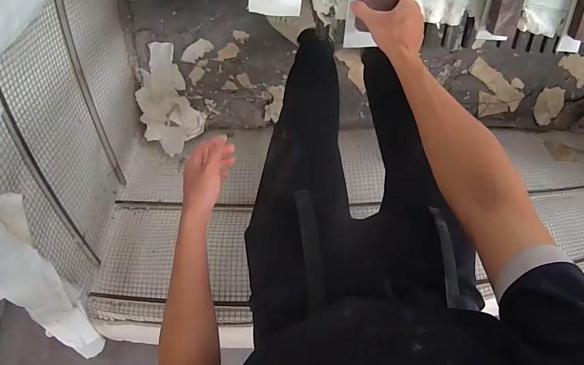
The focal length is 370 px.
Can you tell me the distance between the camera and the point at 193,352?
1.297 ft

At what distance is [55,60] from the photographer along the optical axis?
0.663 meters

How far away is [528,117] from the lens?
4.067ft

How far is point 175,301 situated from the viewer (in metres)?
0.443

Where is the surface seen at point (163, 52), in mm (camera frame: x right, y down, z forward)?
(-408, -388, 1047)

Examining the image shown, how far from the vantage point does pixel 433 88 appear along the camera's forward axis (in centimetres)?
43.8

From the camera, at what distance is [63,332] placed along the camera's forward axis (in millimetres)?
704

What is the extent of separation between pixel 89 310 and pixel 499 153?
916 millimetres

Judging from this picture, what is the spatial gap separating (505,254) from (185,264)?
1.247 ft

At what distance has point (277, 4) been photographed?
1.840ft

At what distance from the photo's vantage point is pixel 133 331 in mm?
804

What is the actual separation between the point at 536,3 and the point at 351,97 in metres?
0.679

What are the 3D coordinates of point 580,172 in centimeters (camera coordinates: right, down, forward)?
(106.4, -1.5, 107.2)

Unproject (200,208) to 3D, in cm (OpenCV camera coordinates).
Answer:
(-13.1, 3.8, 51.9)

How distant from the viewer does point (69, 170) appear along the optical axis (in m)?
0.727

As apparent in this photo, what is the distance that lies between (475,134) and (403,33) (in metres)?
0.205
